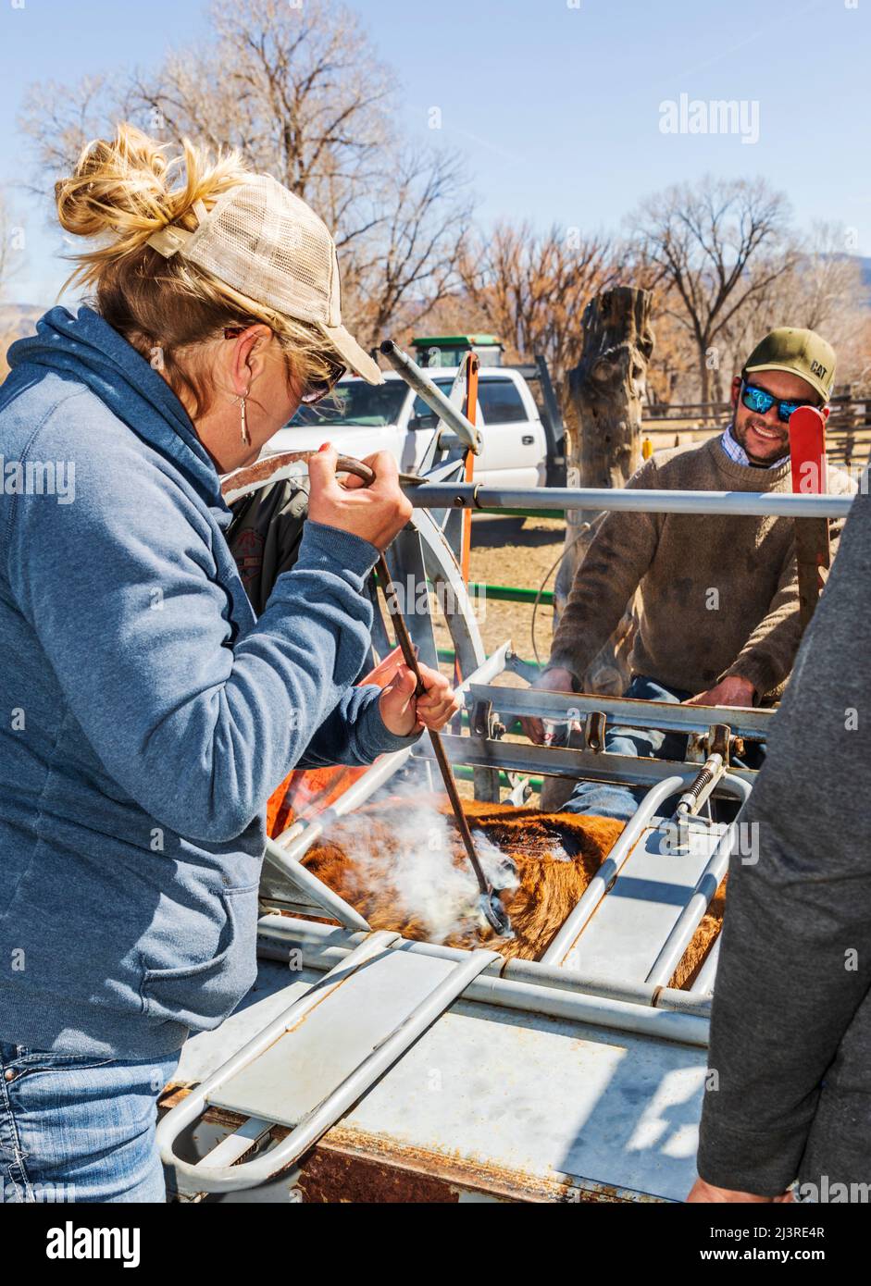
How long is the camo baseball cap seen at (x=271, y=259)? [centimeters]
25.0
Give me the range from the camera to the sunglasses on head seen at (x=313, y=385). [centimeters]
176.0
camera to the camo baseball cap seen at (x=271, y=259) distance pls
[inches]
64.5
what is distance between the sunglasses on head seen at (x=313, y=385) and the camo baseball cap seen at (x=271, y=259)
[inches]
6.5
